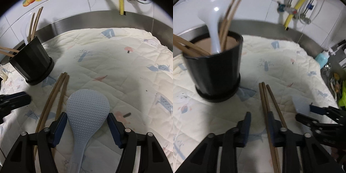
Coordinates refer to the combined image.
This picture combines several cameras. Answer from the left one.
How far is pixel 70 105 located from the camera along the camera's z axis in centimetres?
12.1

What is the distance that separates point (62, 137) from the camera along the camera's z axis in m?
0.118

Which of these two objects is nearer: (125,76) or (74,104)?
(74,104)

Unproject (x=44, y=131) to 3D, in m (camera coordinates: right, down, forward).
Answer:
(-0.044, 0.046, 0.068)

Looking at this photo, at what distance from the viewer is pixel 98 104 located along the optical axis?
0.119 metres

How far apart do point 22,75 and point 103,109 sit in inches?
8.95

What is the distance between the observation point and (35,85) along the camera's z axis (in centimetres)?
20.3

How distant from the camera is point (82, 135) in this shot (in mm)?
102

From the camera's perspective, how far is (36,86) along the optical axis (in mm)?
201

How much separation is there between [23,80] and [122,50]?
13.64 inches

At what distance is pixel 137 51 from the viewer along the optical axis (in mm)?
193

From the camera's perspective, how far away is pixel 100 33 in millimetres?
243

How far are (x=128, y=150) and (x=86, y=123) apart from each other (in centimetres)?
7.2

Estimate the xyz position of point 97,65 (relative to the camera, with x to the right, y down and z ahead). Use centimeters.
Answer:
(2.6, -5.0, 19.0)

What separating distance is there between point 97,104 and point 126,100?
54mm

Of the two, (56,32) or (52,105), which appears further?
(56,32)

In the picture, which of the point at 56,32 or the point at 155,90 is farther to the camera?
the point at 56,32

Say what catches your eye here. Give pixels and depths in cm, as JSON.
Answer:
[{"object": "blue-grey rice paddle", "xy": [86, 109], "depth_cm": 11.6}]
